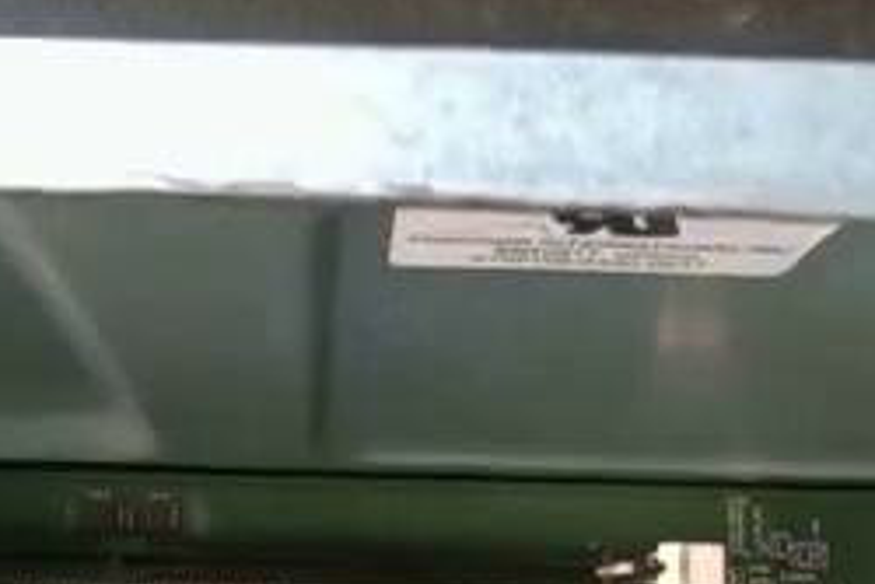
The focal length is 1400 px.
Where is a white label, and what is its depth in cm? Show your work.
Pixel: (435, 239)
Edge pixels: (394, 235), (813, 247)
Span in pixels = √((813 − 394)² + (247 − 235)²) = 419 px
Real span ≈ 3.0 cm
Depth = focal length × real span ÷ span in pixels = 1400 × 3.0 ÷ 419 = 10.0 cm
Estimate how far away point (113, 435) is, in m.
0.188
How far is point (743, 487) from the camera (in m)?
0.200
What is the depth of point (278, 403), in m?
0.161
